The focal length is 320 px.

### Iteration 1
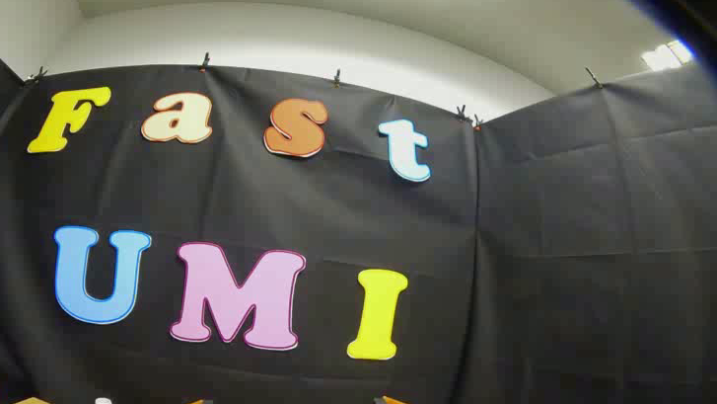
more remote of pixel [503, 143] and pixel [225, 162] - Pixel [503, 143]

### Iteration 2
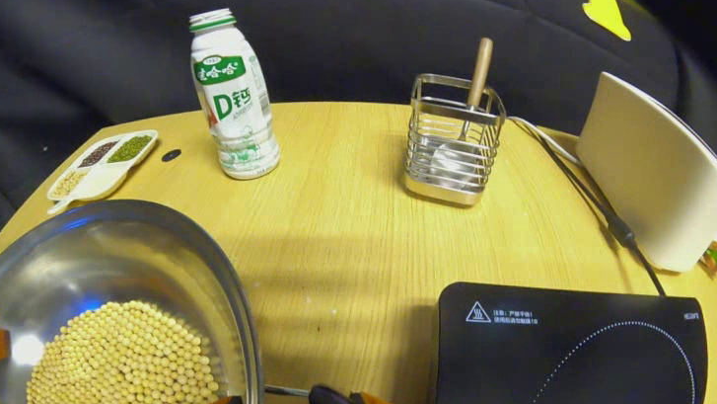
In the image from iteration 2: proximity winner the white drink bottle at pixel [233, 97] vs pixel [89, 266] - Pixel [89, 266]
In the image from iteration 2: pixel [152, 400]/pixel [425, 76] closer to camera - Pixel [152, 400]
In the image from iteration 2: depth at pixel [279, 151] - 34.8 centimetres
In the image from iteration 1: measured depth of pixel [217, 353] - 74.2 centimetres
